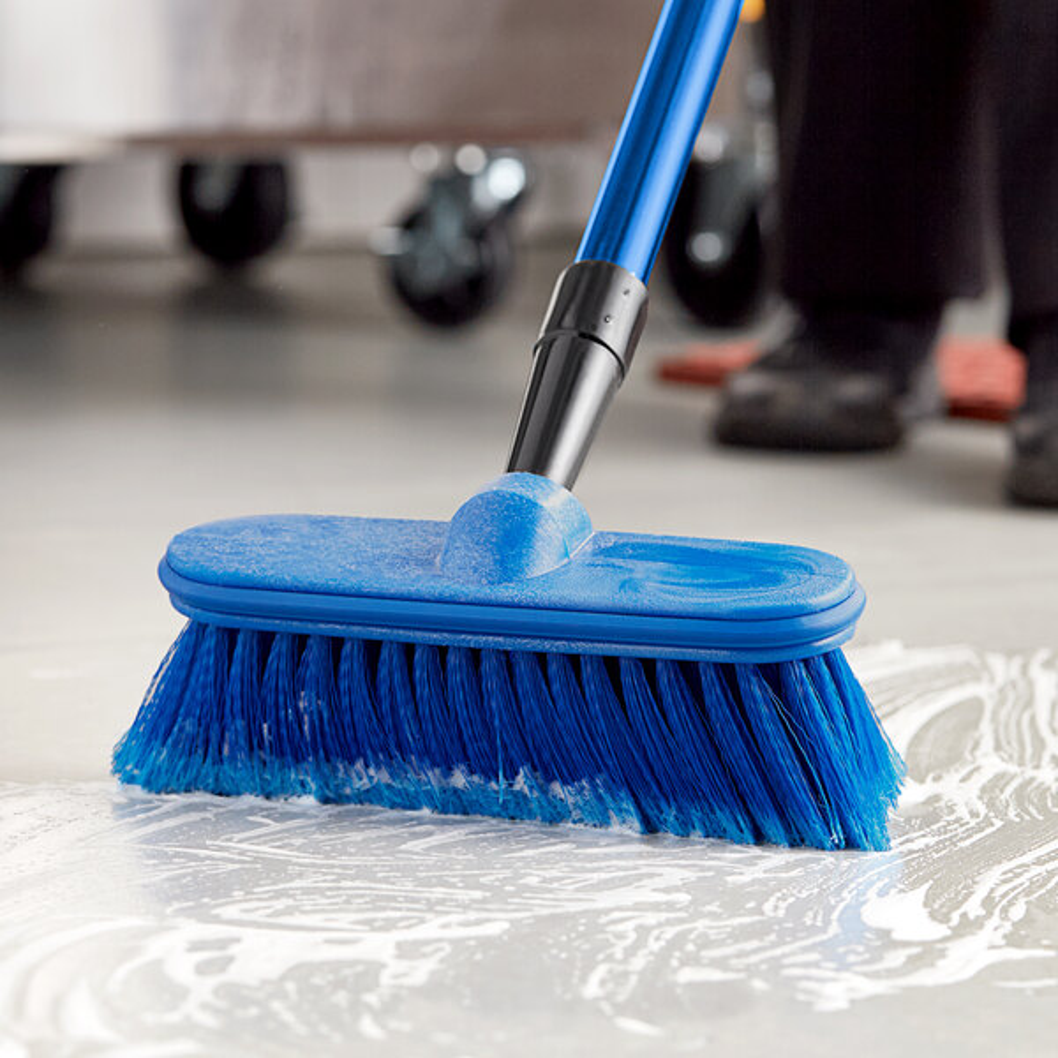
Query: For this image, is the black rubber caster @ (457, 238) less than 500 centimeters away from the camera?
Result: yes
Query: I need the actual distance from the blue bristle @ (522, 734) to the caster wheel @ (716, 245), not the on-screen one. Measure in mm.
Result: Roughly 1066 millimeters in a straight line.
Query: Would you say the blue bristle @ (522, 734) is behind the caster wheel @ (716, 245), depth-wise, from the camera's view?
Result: no
